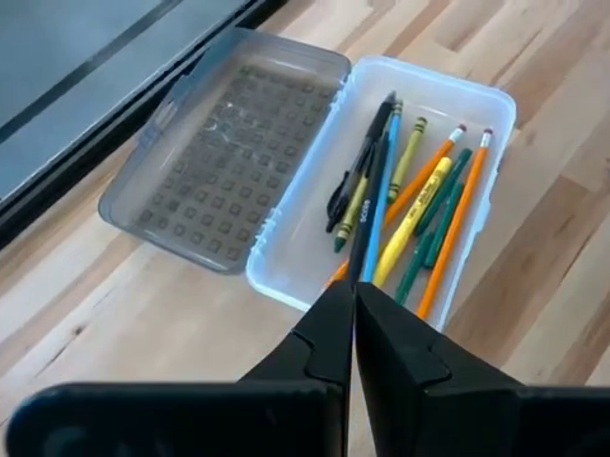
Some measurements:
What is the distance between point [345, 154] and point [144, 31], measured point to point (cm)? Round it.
Straight line: 175 cm.
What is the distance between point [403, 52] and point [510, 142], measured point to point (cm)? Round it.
Straight line: 14 cm.
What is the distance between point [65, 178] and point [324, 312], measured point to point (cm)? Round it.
Straight line: 36 cm.
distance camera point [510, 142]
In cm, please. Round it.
The camera is 34 cm from point [510, 142].
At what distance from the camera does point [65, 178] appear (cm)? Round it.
Its depth is about 37 cm.
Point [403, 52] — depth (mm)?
Point [403, 52] sits about 392 mm away.
